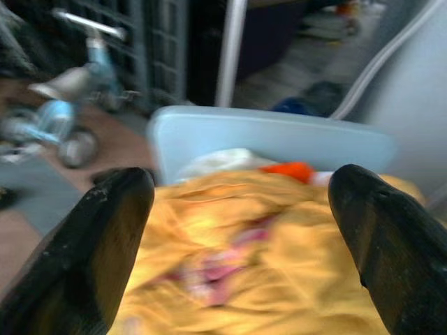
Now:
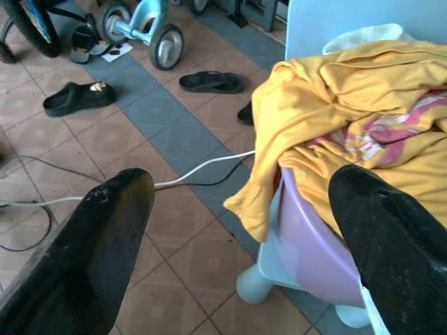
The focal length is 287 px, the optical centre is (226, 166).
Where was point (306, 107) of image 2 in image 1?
[151, 246]
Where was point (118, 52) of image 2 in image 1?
[24, 152]
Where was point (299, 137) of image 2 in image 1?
[143, 278]
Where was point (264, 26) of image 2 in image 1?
hidden
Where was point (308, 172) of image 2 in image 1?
[150, 318]
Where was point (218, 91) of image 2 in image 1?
hidden
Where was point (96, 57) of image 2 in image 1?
out of view
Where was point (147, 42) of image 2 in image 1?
[56, 142]
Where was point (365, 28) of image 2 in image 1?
[220, 152]
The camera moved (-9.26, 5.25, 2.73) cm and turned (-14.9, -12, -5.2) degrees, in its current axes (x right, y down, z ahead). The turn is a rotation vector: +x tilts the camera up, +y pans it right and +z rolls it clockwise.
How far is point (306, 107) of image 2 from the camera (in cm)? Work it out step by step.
Match in image 1: (151, 246)
Lens distortion: small
Corrected for the turn = (151, 246) rotated by (14.9, 12, 5.2) degrees = (211, 164)
Shift in x = 211 - 306 = -95 px
Pixels from centre = 211 - 226 = -15 px
Depth = (focal length * move right - pixels from centre * move ahead) / shift = (287 * (-9.26) - (-15) * 2.73) / (-95) = (-2657.62 - (-40.95)) / (-95) = -2616.67 / (-95) = 27.5 cm
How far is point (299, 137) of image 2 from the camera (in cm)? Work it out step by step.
Match in image 1: (143, 278)
Lens distortion: small
Corrected for the turn = (143, 278) rotated by (14.9, 12, 5.2) degrees = (203, 191)
Shift in x = 203 - 299 = -96 px
Pixels from centre = 203 - 226 = -23 px
Depth = (focal length * move right - pixels from centre * move ahead) / shift = (287 * (-9.26) - (-23) * 2.73) / (-96) = (-2657.62 - (-62.79)) / (-96) = -2594.83 / (-96) = 27.0 cm
